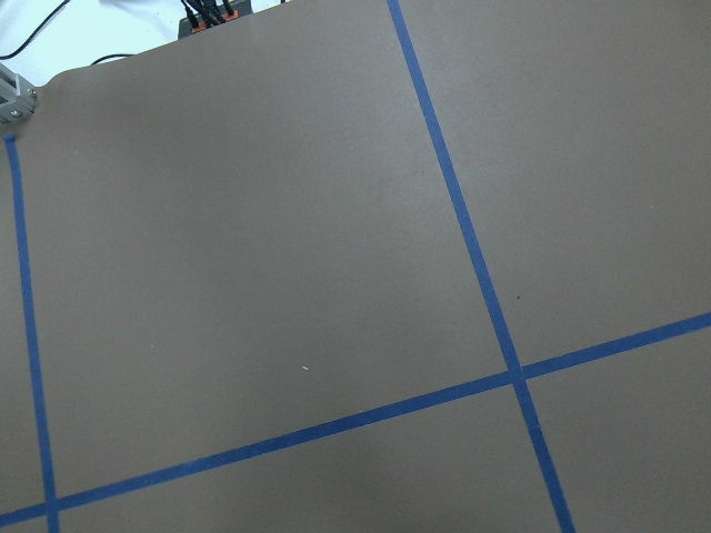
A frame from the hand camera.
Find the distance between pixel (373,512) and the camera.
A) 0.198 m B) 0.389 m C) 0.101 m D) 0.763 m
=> B) 0.389 m
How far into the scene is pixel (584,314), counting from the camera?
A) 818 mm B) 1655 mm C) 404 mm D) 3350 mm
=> C) 404 mm
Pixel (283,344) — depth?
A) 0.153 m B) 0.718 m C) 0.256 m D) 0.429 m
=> D) 0.429 m
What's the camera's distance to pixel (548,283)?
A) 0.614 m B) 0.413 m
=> B) 0.413 m
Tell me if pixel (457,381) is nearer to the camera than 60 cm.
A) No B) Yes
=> B) Yes
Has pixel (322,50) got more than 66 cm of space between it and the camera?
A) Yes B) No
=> B) No
